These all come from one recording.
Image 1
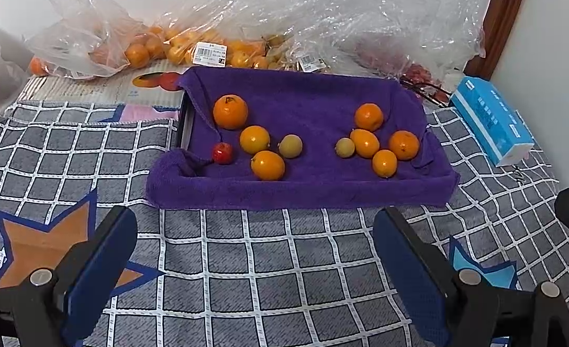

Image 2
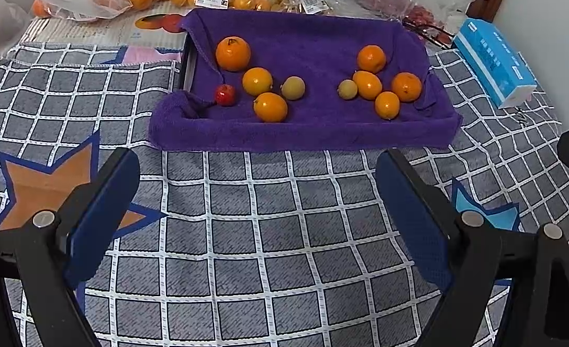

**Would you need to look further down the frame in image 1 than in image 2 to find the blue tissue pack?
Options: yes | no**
yes

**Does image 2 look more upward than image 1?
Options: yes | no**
no

